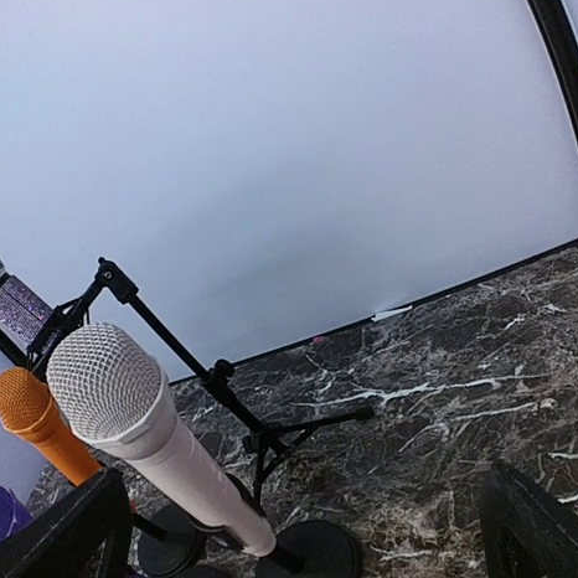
### Would the tripod at 66,318 mostly fit inside a crop of the image's right half?
no

### Would lifting the tripod at 66,318 straight up in the picture leave it on the right side of the image?
no

